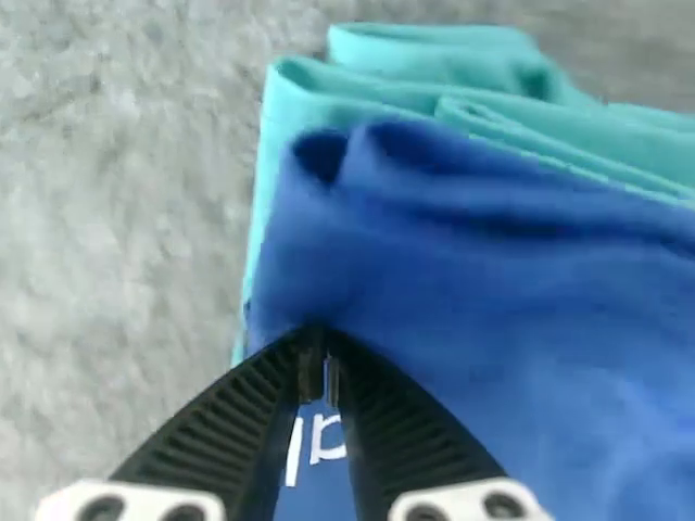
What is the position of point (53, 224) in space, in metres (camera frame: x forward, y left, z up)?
(0.139, 0.086, 0.010)

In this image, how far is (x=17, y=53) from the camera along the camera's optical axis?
4.89 inches

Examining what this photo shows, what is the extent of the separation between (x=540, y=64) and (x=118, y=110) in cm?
10.6

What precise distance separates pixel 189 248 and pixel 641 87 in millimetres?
132

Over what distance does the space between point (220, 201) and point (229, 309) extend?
0.111ft

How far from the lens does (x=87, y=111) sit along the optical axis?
0.129 m

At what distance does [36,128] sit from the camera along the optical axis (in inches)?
5.14

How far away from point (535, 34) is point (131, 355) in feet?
0.487

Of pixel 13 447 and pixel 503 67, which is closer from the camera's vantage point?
pixel 503 67

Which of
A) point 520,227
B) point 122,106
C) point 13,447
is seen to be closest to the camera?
point 520,227

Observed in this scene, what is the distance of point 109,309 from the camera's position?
0.487 ft

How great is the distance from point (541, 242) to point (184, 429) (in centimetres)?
8.3

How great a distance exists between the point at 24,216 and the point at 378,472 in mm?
122

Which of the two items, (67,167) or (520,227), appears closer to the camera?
(520,227)

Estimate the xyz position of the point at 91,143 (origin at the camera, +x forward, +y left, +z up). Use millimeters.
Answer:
(132, 72, 32)

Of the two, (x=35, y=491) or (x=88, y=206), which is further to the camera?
(x=35, y=491)

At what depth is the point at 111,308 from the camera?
0.148 metres

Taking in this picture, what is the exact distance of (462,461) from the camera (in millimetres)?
86

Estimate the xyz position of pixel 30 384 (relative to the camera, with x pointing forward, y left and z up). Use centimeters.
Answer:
(15.7, 10.5, -4.0)

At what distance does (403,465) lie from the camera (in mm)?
85

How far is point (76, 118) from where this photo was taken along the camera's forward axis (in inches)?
5.12

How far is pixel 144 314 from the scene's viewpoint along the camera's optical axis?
0.149 meters

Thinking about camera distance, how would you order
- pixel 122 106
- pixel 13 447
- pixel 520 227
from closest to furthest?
pixel 520 227 < pixel 122 106 < pixel 13 447
